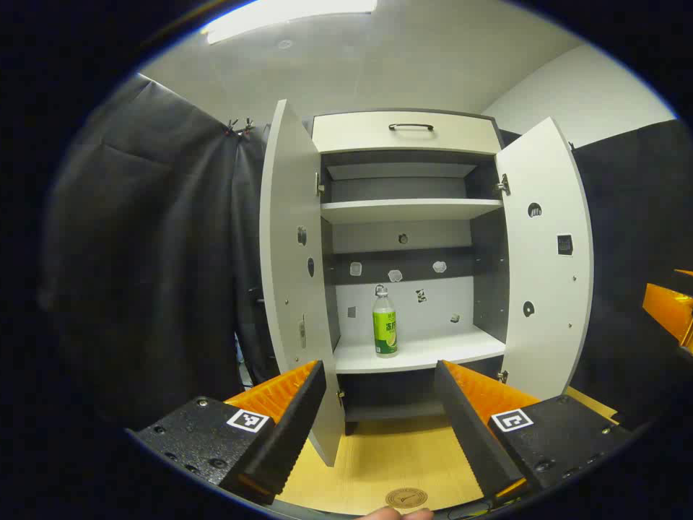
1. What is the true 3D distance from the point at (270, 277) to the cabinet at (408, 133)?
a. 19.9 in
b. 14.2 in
a. 19.9 in
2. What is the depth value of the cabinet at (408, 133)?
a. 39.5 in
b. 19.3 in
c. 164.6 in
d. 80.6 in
b. 19.3 in
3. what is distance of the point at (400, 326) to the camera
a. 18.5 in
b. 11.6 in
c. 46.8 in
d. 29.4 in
d. 29.4 in
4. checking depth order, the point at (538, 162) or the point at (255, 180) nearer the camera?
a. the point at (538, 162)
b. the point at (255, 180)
a. the point at (538, 162)
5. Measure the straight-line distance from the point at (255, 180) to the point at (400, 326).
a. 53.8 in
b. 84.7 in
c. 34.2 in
c. 34.2 in
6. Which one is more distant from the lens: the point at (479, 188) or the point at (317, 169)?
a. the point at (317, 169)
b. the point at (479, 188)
b. the point at (479, 188)
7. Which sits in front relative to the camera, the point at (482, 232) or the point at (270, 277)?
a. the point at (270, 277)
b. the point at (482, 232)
a. the point at (270, 277)
